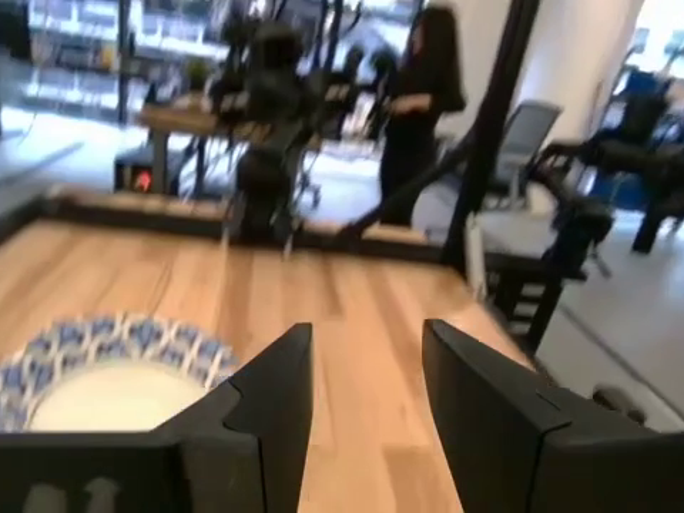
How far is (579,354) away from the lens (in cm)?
248.0

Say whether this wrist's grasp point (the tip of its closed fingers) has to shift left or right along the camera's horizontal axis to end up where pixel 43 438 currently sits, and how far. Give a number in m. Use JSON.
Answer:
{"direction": "left", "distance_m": 0.029}

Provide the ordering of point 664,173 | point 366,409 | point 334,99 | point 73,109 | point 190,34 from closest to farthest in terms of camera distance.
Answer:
point 366,409
point 334,99
point 664,173
point 190,34
point 73,109

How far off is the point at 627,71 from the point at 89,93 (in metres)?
4.906

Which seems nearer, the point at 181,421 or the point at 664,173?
the point at 181,421

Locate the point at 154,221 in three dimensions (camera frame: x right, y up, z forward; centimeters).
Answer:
(-33.0, 6.1, 79.9)

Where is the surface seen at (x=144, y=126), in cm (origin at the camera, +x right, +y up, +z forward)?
(-87.8, 57.8, 201.5)

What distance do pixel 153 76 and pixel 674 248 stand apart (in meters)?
5.452

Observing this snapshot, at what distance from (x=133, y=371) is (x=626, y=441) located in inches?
15.96

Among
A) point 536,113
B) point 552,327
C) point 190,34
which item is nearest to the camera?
point 552,327

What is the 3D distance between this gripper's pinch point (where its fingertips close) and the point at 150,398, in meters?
0.324

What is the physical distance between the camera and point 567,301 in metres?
3.119

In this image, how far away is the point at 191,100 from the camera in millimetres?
2478

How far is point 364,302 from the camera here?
0.682m

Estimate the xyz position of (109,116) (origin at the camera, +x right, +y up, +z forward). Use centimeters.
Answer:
(-218.7, 131.5, 423.4)

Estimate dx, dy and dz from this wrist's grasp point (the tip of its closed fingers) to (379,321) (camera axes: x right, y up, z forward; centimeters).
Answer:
(4.5, -6.9, 52.6)

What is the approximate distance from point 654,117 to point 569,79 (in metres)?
3.649

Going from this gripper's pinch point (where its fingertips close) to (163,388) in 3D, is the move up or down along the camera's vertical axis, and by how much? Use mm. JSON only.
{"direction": "down", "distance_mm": 91}

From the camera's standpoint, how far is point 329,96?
620mm

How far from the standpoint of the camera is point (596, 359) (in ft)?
8.081

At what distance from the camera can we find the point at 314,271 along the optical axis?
2.452 ft

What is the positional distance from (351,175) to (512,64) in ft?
12.805

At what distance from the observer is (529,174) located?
114.9 centimetres

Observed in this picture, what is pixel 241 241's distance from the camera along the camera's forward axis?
79.8 centimetres

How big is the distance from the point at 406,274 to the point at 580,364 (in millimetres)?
1992

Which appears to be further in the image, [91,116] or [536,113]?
[91,116]
